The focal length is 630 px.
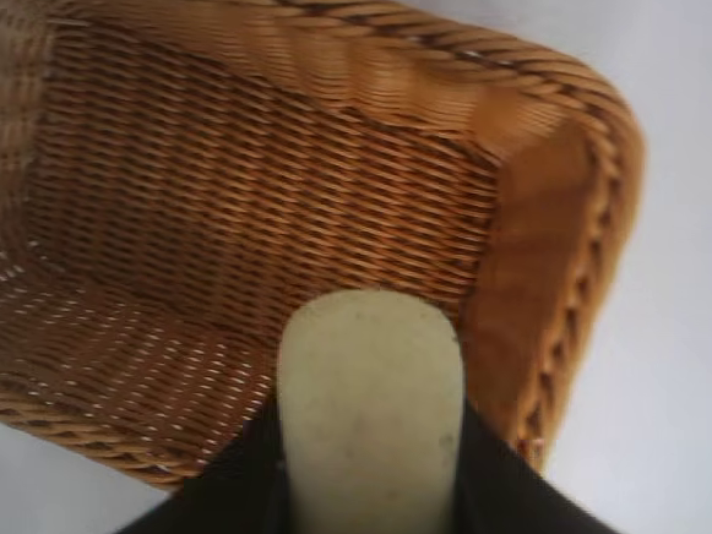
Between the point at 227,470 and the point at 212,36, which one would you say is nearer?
the point at 227,470

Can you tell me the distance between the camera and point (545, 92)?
19.4cm

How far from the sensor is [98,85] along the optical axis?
288 millimetres

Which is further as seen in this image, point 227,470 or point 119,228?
point 119,228

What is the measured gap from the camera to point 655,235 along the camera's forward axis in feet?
0.910

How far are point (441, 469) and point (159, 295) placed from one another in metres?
0.244

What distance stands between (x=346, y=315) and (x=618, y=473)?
264mm

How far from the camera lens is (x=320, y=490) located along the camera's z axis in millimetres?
85

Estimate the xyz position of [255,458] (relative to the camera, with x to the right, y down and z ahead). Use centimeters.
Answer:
(-1.3, 2.6, 8.6)

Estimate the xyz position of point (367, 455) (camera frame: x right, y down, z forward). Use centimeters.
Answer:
(0.2, 2.4, 8.3)

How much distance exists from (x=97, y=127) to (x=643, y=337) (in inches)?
10.56

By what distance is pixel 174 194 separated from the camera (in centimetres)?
29.3

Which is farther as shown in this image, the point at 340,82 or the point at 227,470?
the point at 340,82

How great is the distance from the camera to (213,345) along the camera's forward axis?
11.66 inches

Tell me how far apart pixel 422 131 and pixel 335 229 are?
0.058 meters

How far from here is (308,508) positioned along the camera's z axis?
0.282 feet

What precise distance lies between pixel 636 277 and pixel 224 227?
18.8 centimetres

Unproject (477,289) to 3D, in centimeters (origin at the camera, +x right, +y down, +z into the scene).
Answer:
(5.4, 1.0, 27.8)

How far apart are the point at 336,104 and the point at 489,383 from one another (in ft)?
0.428

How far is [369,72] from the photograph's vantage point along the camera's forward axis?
0.743 feet

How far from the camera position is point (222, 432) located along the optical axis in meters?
0.258
